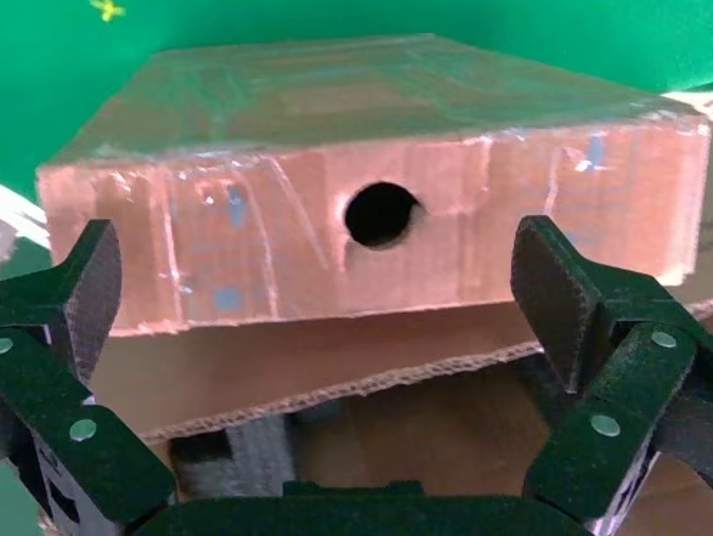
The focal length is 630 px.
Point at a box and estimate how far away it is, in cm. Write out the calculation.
Position in the image: (314, 175)
Endpoints: (41, 203), (707, 144)
Size in pixels = √((707 - 41)² + (203 - 144)²) = 669 px
True size ≈ 16.3 cm
Distance from the camera = focal length × true size / size in pixels = 630 × 16.3 / 669 = 15.3 cm
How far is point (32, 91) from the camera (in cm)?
37.9
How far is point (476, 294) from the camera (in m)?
0.163
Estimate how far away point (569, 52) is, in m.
0.373
